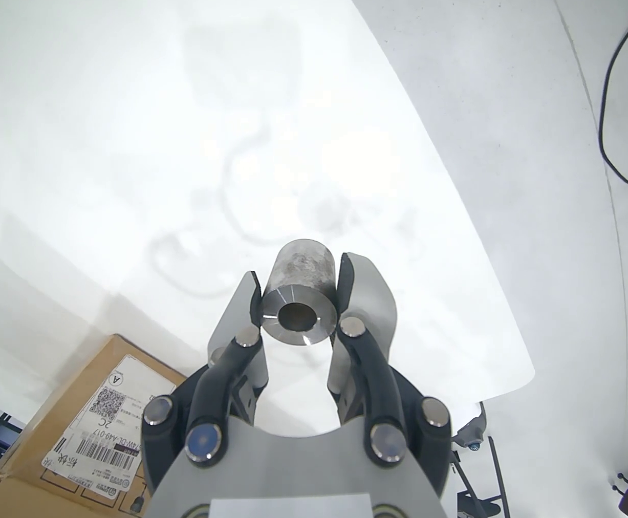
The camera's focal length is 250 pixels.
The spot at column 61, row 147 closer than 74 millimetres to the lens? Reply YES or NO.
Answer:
NO
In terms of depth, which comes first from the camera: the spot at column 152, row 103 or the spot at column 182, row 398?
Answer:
Looks like the spot at column 182, row 398.
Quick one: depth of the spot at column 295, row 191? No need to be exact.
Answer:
Looks like 187 millimetres.
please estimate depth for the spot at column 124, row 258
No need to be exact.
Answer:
I'd say 232 millimetres.
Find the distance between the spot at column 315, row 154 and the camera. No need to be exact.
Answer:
Somewhere near 172 millimetres.
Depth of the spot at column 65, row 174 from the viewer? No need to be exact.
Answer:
188 millimetres.
